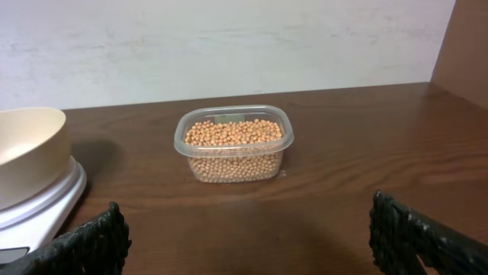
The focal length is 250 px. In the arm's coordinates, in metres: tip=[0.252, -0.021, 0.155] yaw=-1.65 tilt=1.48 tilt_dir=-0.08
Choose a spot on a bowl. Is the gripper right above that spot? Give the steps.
Bowl: at (34, 125)
Where the gripper would land: below the image
Error right in the image: about -0.303 m
Error up in the image: about 0.248 m
Image right, in the arm's axes = (cos(yaw), sin(yaw)) = (cos(-1.65), sin(-1.65)) = (-0.079, -0.997)
Image up, in the arm's axes = (-sin(yaw), cos(yaw)) = (0.997, -0.079)
Move = error right * image right + error up * image up = -0.303 * (-0.079, -0.997) + 0.248 * (0.997, -0.079) = (0.271, 0.282) m
Goal = tip + move = (0.252, -0.021) + (0.271, 0.282) = (0.523, 0.261) m
Length of the move = sqrt(0.271^2 + 0.282^2) = 0.391 m
Lined up (within 0.02 m)? 0.391 >= 0.02, so no
